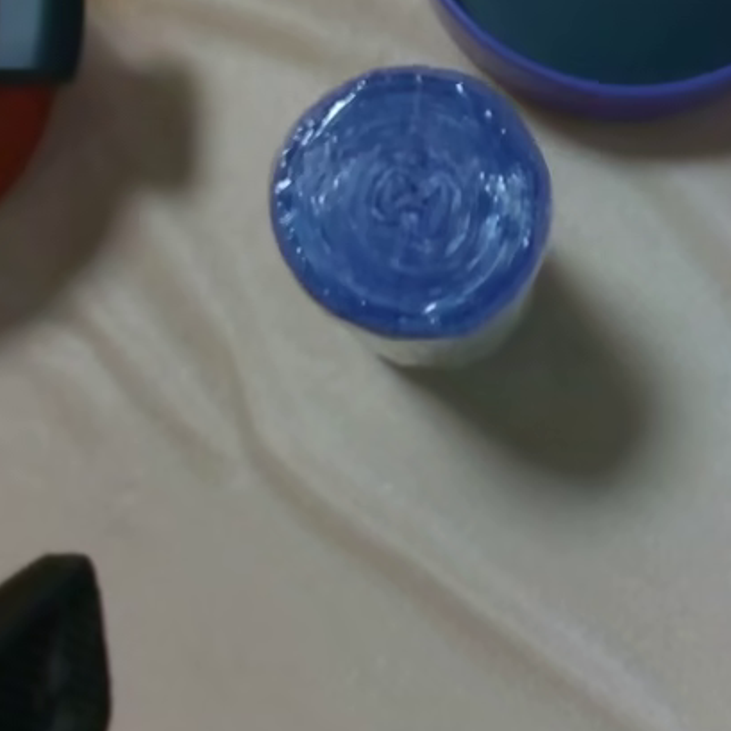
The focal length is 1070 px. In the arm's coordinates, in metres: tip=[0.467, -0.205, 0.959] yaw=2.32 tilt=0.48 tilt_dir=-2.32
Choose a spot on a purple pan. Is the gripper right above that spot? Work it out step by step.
Purple pan: at (604, 15)
Going straight down, the gripper lands at: (517, 503)
Gap right in the image ≈ 0.029 m
Gap up in the image ≈ 0.159 m
Image right, in the arm's axes = (cos(yaw), sin(yaw)) = (cos(2.32), sin(2.32)) = (-0.681, 0.732)
Image up, in the arm's axes = (-sin(yaw), cos(yaw)) = (-0.732, -0.681)
Move = gap right × image right + gap up × image up = 0.029 × (-0.681, 0.732) + 0.159 × (-0.732, -0.681) = (-0.136, -0.087) m
Goal = tip + move = (0.467, -0.205) + (-0.136, -0.087) = (0.331, -0.292) m
Distance to move = √((-0.136)² + (-0.087)²) = 0.161 m
Lined up (within 0.02 m)? 0.161 ≥ 0.02, so no
